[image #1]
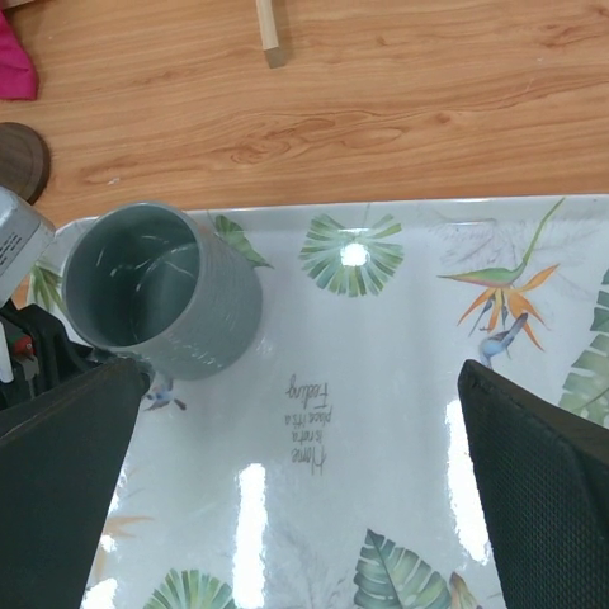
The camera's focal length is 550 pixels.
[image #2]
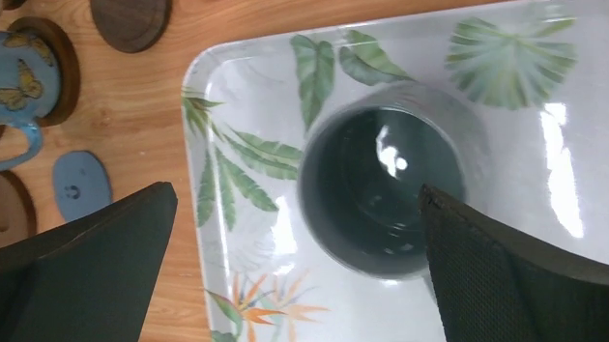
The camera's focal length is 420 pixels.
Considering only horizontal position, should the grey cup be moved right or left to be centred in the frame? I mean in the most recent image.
Left

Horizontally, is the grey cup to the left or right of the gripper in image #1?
Left

